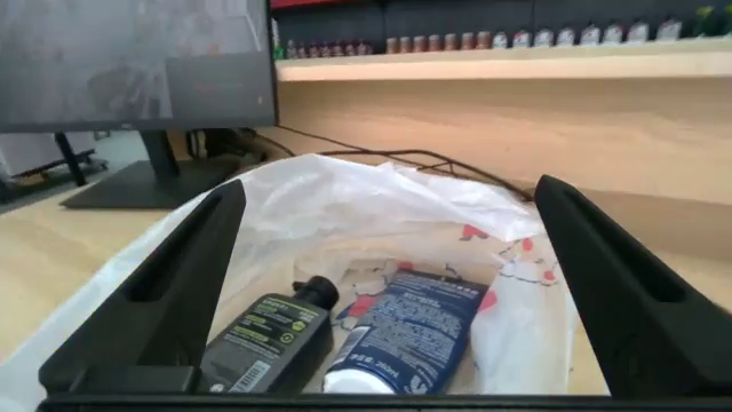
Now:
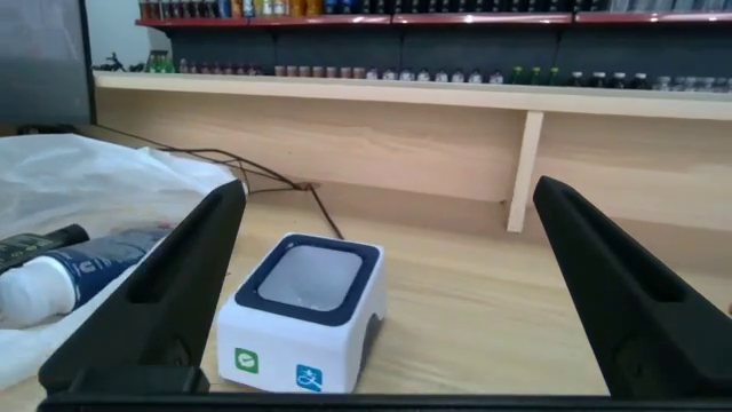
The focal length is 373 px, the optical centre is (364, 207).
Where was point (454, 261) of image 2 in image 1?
out of view
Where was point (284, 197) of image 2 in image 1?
hidden
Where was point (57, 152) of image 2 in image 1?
[298, 180]
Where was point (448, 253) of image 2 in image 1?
out of view
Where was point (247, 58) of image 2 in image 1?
[356, 33]
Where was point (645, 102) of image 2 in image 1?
out of view
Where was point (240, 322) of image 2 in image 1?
out of view
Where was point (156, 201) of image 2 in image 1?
[398, 235]
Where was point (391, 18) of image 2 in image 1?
out of view
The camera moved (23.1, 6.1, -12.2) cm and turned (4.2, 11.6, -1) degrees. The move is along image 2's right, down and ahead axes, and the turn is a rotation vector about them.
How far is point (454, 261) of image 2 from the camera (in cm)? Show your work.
Same point in image 1: out of view, so can't triangulate
Estimated depth ~ 42.3 cm
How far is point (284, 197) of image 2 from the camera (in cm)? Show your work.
Same point in image 1: hidden, so can't triangulate
Estimated depth ~ 59.8 cm
